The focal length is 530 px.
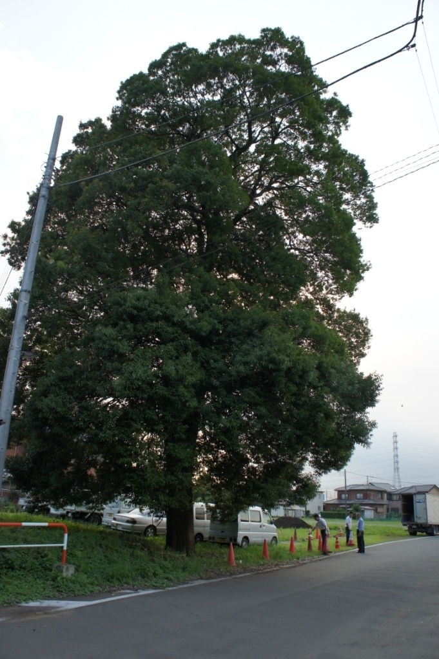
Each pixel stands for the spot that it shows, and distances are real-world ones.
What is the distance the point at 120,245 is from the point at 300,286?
5.29m

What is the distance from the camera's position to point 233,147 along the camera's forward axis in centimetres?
1669

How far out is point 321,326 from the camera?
14633 mm

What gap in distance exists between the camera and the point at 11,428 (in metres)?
14.2

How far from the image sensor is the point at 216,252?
50.0 ft

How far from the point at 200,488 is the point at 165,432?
3431mm

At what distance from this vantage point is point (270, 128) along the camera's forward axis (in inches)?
639

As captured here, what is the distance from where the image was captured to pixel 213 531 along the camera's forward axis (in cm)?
2077

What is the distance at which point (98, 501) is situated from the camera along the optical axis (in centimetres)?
1324

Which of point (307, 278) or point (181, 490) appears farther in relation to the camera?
point (307, 278)

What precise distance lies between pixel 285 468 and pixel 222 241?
6524 millimetres

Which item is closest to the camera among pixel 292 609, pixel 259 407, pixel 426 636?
pixel 426 636

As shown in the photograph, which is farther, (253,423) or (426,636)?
(253,423)

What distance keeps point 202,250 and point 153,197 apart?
2.43 m

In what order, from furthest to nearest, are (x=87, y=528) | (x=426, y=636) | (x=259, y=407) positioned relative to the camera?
(x=87, y=528) > (x=259, y=407) > (x=426, y=636)

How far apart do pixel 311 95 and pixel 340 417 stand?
9601 millimetres

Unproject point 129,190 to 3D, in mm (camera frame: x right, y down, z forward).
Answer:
(-2430, -3767, 14336)

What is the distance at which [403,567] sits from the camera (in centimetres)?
1667

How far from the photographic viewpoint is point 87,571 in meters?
10.4

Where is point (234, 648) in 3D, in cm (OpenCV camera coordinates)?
(18, 397, 657)

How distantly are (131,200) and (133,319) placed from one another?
11.8 feet

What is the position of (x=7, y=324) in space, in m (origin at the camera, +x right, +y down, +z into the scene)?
(-5.86, -0.15, 14.62)
